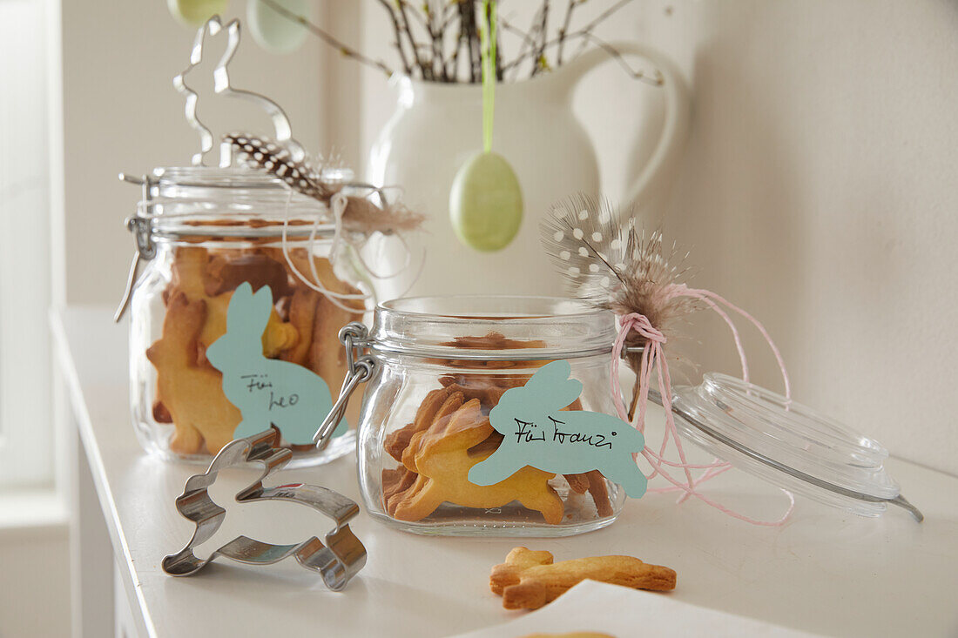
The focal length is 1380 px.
Query: Depth of the glass preserving jar @ 202,287 from the viewer?
Result: ~62.5 cm.
Query: The detached glass lid @ 786,444 vs the white ceramic pitcher, which is nearer the lens?
Result: The detached glass lid.
Query: What's the camera depth reading for the second glass preserving jar @ 458,406?
Result: ~51.6 cm.
Query: Depth estimate for the pink twine, please.
Result: ~54.2 cm.
Query: Could you estimate how far the metal bunny cookie cutter @ 258,552 is from the camera?
Result: ~49.0 cm.
Query: The point at 529,278 nearer to the lens than the point at 827,83? Answer yes or no.
Result: No.
Query: What distance is the point at 947,121 from the camera at?
Result: ~59.0 cm.
